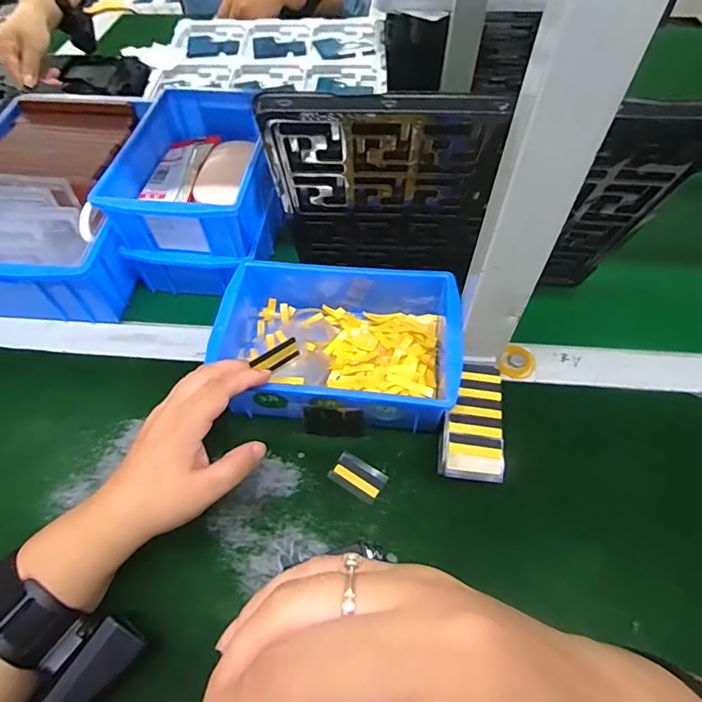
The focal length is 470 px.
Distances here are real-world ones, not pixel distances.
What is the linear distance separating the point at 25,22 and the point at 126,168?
0.414 m

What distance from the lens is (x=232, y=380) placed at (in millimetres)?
327

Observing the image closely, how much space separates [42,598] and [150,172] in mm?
389

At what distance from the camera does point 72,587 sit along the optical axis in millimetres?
281

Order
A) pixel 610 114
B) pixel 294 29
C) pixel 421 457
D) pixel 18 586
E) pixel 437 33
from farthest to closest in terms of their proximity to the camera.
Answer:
pixel 294 29, pixel 437 33, pixel 421 457, pixel 18 586, pixel 610 114

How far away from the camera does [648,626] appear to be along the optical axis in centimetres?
31.6

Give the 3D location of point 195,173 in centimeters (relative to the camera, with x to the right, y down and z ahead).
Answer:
(-15.4, -17.7, 47.1)

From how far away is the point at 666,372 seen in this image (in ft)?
1.431

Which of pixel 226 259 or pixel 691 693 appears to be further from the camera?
pixel 226 259

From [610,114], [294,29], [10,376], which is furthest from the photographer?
[294,29]

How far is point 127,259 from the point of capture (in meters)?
0.456

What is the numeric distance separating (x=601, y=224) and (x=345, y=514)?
313 mm

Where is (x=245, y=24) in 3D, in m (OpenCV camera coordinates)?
(-0.164, -0.506, 0.735)

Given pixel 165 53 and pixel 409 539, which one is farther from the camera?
pixel 165 53

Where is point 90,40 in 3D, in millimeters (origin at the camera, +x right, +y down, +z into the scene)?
(-416, -494, 755)

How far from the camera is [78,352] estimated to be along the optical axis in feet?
1.483

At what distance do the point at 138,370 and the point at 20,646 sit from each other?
22.3 centimetres

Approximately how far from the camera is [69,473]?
38.9cm

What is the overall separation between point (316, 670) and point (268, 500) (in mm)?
277

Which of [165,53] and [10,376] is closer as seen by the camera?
[10,376]

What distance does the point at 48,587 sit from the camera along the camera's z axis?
0.276 metres

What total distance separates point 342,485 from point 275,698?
275 millimetres

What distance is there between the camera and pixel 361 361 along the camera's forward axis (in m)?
0.424
